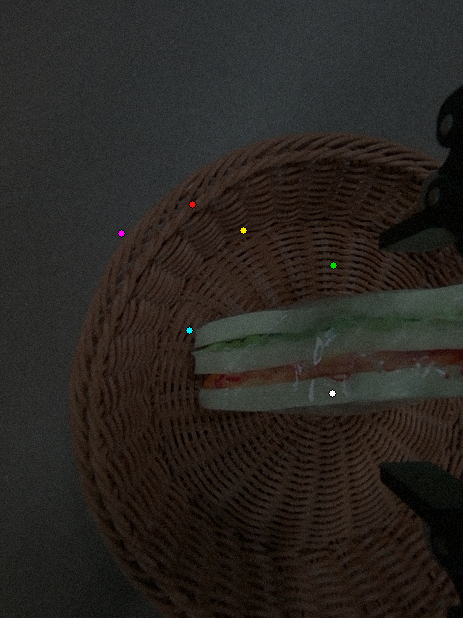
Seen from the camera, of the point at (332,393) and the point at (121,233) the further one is the point at (121,233).
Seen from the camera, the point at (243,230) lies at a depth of 235 mm.
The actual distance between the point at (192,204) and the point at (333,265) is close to 106 mm.
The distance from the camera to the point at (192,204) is 190 mm.
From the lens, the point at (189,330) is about 231 mm away.
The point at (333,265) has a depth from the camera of 246 mm.
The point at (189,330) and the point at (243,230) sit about 71 mm from each other.
